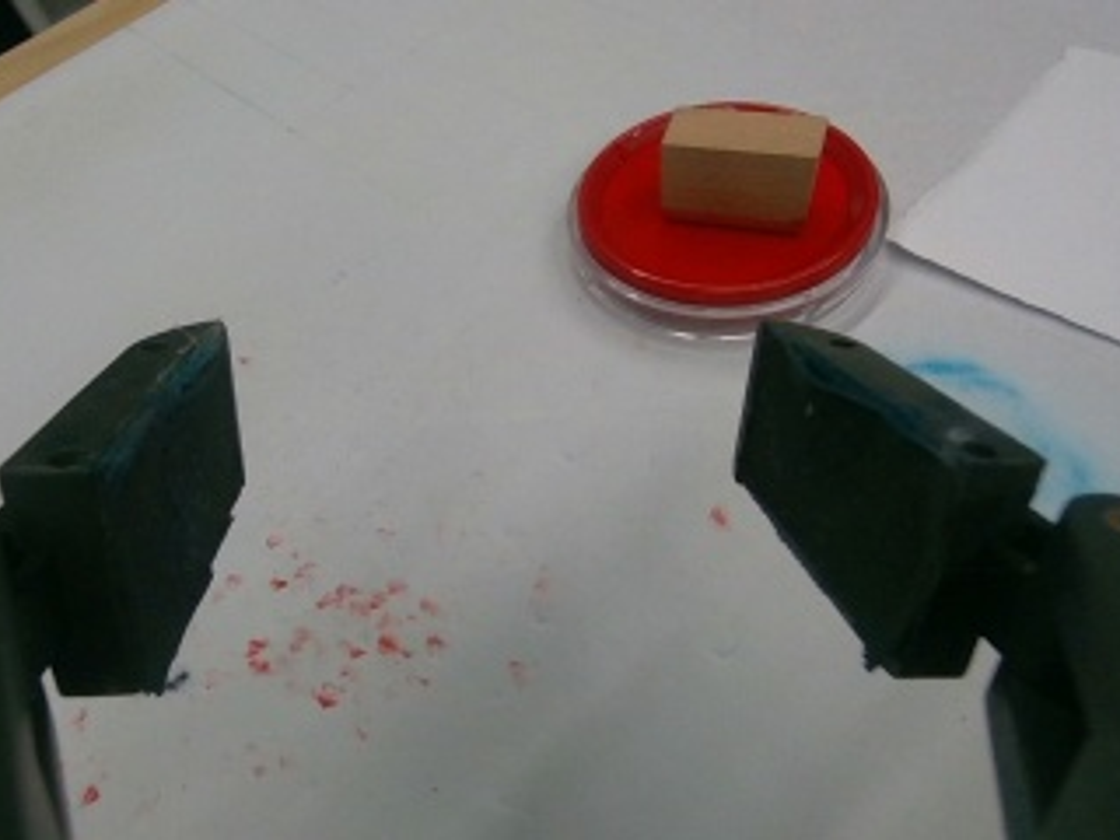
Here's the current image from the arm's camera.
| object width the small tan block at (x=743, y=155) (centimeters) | 3.4 |
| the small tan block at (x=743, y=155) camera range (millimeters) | 177 |
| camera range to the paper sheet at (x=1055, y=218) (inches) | 7.5 |
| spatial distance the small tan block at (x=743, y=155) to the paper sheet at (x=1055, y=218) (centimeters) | 8.6 |
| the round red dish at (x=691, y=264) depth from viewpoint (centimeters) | 18.7 |
